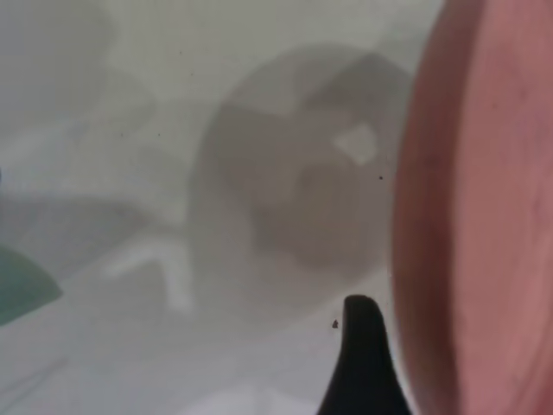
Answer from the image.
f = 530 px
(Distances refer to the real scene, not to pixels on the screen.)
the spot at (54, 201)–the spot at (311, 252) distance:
13.3 centimetres.
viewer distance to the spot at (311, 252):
29.5 centimetres.
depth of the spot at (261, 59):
28.9 centimetres.
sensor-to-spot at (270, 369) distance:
28.0 centimetres.
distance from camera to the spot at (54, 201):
24.1 centimetres.
